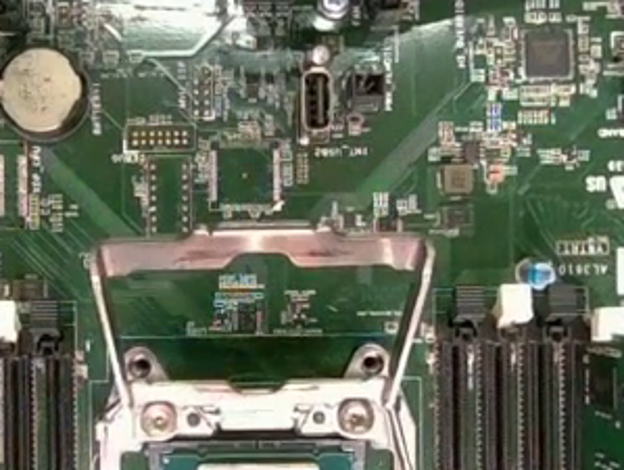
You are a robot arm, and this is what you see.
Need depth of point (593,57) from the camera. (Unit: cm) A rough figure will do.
21cm.
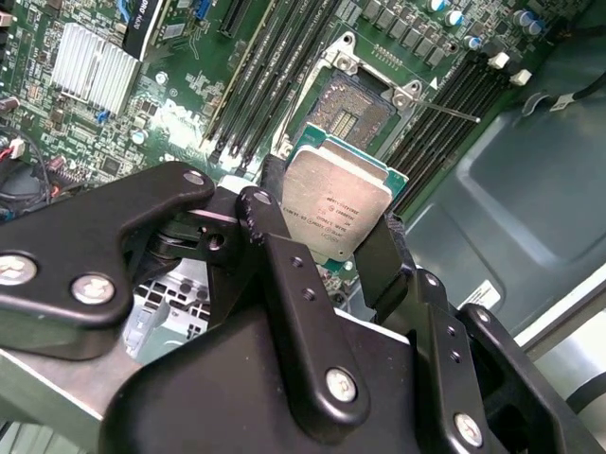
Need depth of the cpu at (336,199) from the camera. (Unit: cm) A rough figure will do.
14cm.
